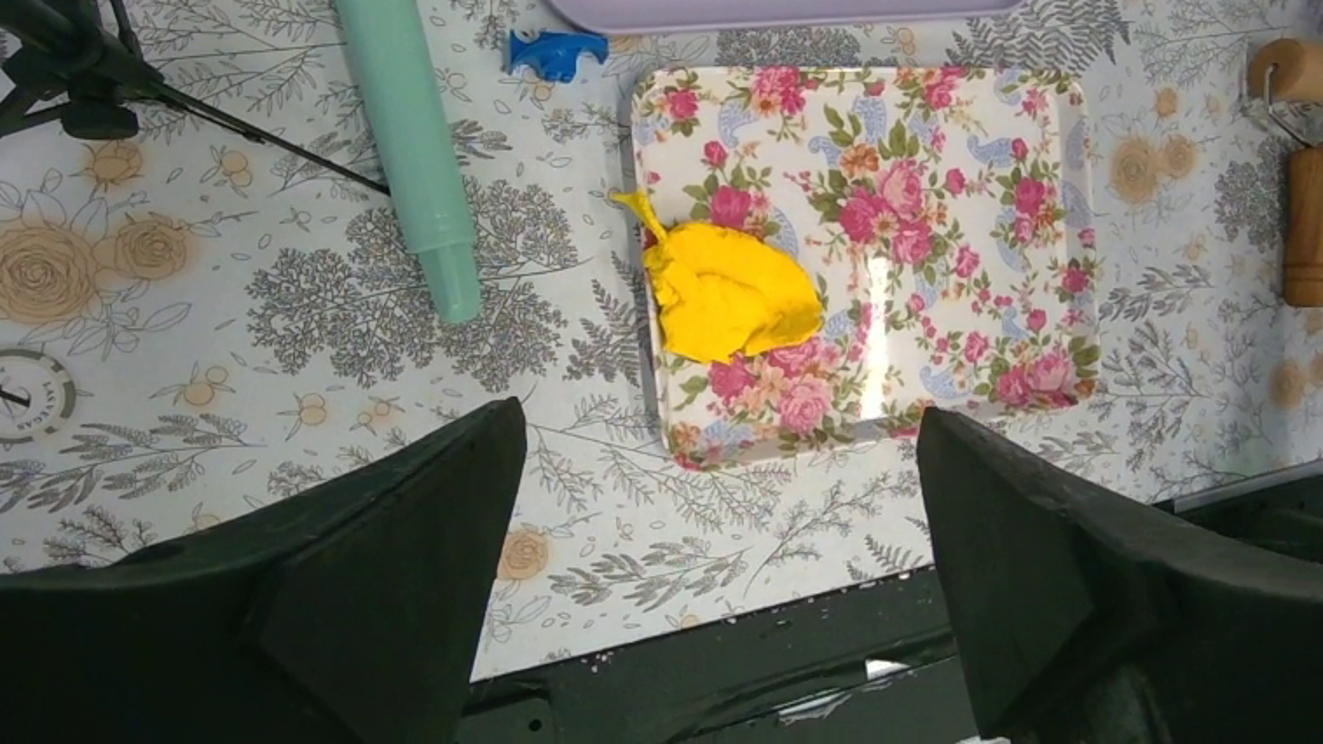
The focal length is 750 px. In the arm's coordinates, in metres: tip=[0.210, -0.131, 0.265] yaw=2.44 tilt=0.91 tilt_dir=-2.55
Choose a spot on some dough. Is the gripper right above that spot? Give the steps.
Dough: pixel (726, 292)
Where the gripper would land: (559, 361)
Offset right in the picture: about 0.084 m
Offset up in the picture: about 0.036 m
Picture right, in the arm's axes = (cos(yaw), sin(yaw)) = (cos(2.44), sin(2.44)) = (-0.764, 0.645)
Picture up, in the arm's axes = (-sin(yaw), cos(yaw)) = (-0.645, -0.764)
Move = offset right * picture right + offset up * picture up = 0.084 * (-0.764, 0.645) + 0.036 * (-0.645, -0.764) = (-0.087, 0.027) m
New position = tip + move = (0.210, -0.131) + (-0.087, 0.027) = (0.123, -0.104) m
Length of the move = sqrt((-0.087)^2 + 0.027^2) = 0.091 m
Lined up (within 0.02 m)? 0.091 >= 0.02, so no
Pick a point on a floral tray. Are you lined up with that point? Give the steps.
Floral tray: pixel (964, 255)
Where the gripper would land: (559, 361)
Offset right in the picture: about 0.244 m
Offset up in the picture: about 0.062 m
Picture right, in the arm's axes = (cos(yaw), sin(yaw)) = (cos(2.44), sin(2.44)) = (-0.764, 0.645)
Picture up, in the arm's axes = (-sin(yaw), cos(yaw)) = (-0.645, -0.764)
Move = offset right * picture right + offset up * picture up = 0.244 * (-0.764, 0.645) + 0.062 * (-0.645, -0.764) = (-0.226, 0.110) m
New position = tip + move = (0.210, -0.131) + (-0.226, 0.110) = (-0.016, -0.021) m
Length of the move = sqrt((-0.226)^2 + 0.110^2) = 0.251 m
Lined up (within 0.02 m)? 0.251 >= 0.02, so no
